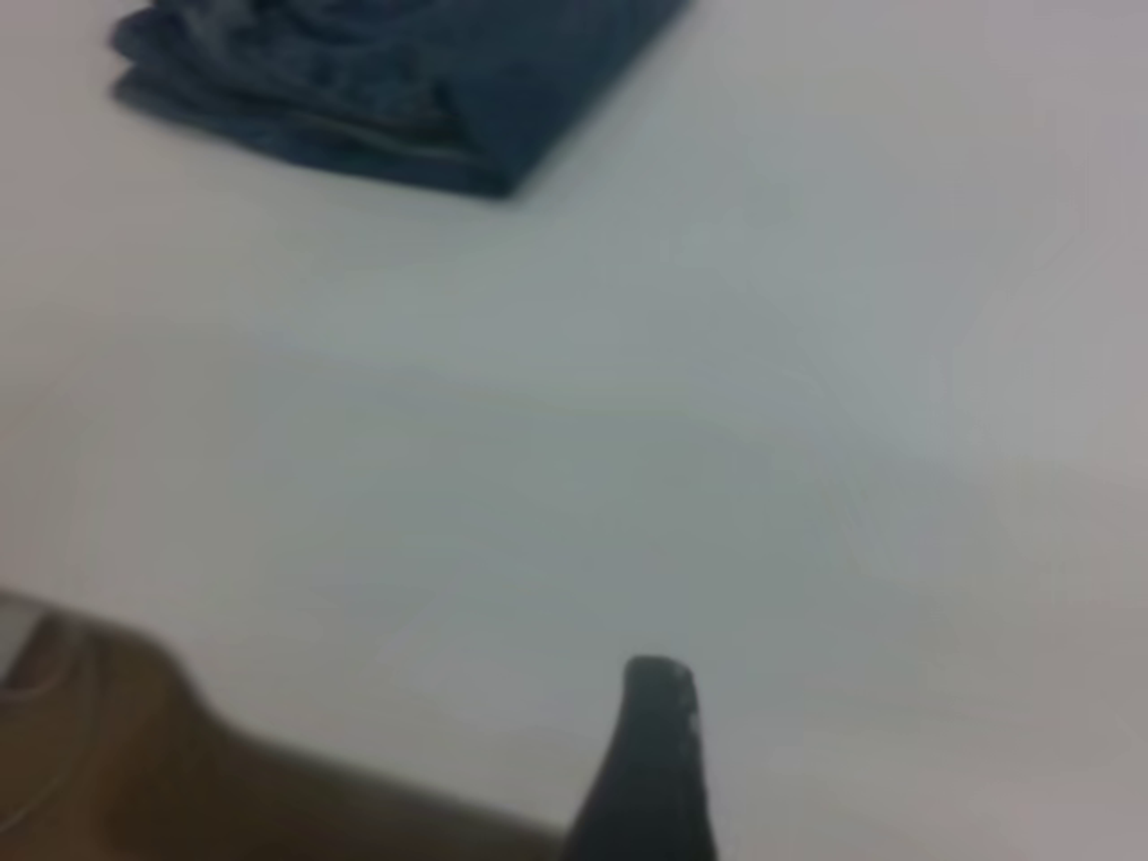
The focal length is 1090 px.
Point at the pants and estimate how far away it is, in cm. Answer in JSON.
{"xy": [388, 72], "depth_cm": 54.2}
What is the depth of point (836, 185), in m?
0.545
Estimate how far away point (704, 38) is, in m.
0.609
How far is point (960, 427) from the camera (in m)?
0.469
